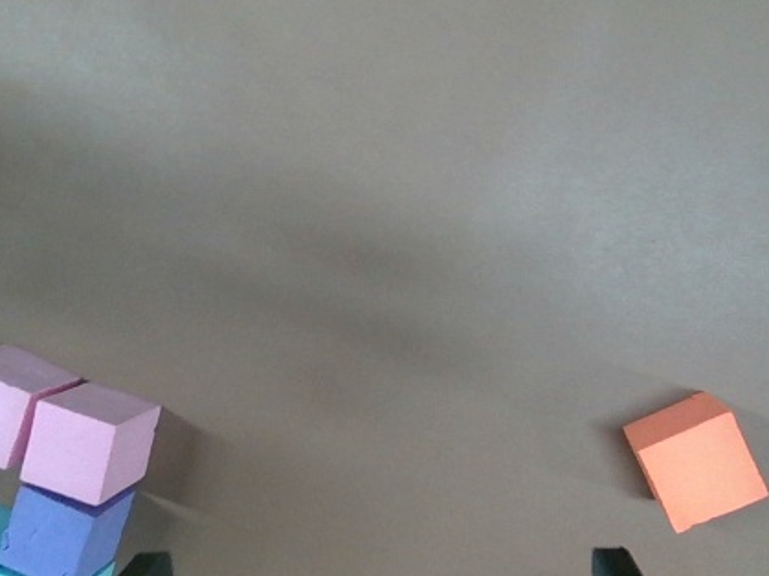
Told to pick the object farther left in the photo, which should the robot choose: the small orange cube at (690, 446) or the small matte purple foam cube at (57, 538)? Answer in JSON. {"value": "the small matte purple foam cube"}
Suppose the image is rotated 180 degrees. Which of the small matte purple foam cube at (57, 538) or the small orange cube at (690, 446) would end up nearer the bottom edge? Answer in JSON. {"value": "the small orange cube"}
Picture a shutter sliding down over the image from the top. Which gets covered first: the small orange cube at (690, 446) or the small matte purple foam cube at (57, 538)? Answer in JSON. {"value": "the small orange cube"}
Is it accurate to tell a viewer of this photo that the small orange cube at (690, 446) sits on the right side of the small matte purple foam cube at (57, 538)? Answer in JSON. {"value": "yes"}
